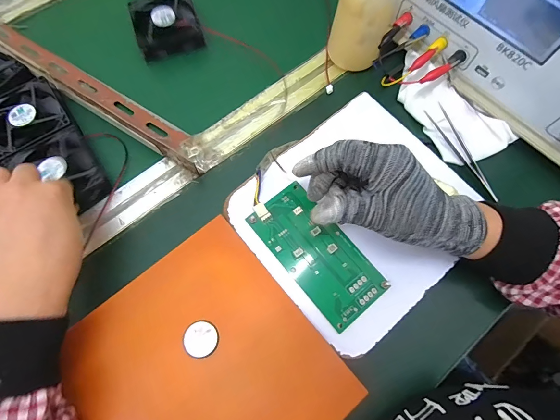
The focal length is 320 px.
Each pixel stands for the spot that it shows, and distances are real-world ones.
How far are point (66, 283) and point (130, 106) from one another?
0.221m

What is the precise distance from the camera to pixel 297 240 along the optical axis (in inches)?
12.01

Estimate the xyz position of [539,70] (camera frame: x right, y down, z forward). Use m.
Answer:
(0.243, -0.130, 0.298)

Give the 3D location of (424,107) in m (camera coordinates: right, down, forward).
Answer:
(0.163, -0.116, 0.359)

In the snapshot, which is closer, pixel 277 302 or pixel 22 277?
pixel 22 277

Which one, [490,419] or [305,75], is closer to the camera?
[490,419]

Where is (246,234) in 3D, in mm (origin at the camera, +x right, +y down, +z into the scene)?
(-32, 23, 307)

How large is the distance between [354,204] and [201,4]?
17.37 inches

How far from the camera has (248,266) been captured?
11.69 inches

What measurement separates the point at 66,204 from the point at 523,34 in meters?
0.428

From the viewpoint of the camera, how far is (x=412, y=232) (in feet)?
0.818

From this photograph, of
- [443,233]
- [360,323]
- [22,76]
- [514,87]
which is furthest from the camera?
[22,76]

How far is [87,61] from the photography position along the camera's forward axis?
47.3 centimetres

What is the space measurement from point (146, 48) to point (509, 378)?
104.2 cm

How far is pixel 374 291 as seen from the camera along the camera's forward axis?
0.953ft

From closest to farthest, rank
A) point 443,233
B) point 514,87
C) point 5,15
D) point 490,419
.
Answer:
point 490,419 → point 443,233 → point 514,87 → point 5,15

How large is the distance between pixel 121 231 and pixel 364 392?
0.270 meters

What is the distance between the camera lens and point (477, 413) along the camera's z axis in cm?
21.2

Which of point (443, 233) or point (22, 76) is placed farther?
point (22, 76)

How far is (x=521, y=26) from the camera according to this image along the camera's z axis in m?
0.288

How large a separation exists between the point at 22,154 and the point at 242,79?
27.3 centimetres

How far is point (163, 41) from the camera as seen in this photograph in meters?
0.388

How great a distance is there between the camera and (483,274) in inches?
14.17
